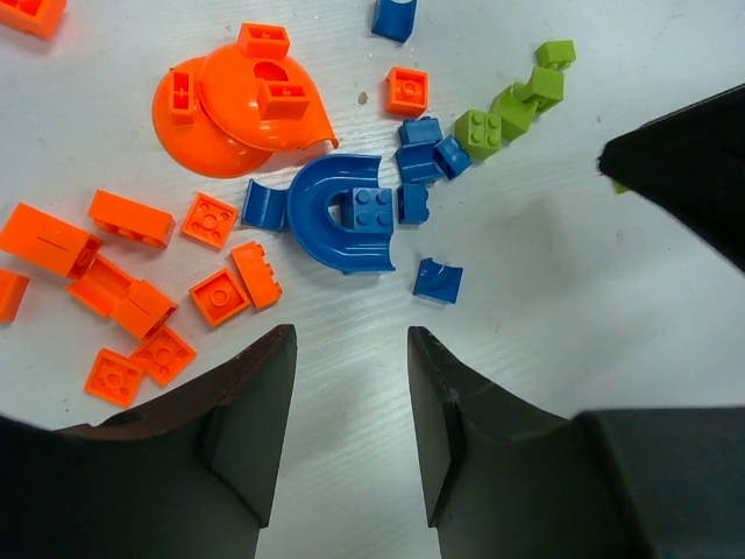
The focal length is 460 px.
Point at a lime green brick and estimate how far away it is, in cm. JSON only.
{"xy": [554, 55], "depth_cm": 21.4}
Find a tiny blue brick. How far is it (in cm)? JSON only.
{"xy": [438, 282], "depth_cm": 19.0}
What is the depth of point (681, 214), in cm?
14.8
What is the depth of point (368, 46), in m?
0.194
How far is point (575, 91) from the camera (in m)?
0.225
